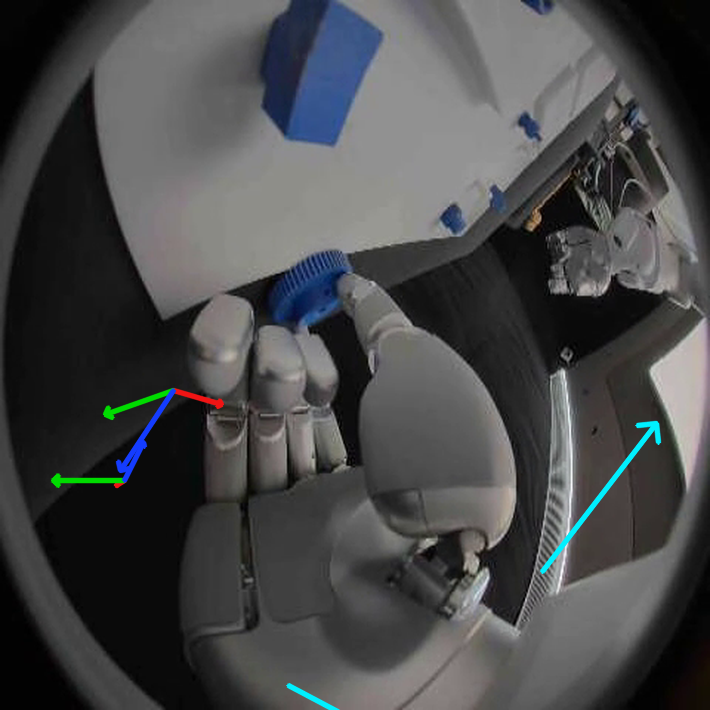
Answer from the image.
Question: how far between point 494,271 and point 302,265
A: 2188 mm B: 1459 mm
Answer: A

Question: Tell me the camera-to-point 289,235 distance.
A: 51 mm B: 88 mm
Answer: B

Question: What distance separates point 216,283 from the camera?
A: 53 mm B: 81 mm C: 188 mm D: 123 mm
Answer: B

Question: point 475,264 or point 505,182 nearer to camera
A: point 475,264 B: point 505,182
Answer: B

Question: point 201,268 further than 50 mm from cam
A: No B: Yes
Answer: B

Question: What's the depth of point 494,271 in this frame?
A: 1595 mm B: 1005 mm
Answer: A

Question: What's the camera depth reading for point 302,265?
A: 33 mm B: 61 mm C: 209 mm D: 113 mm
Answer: D

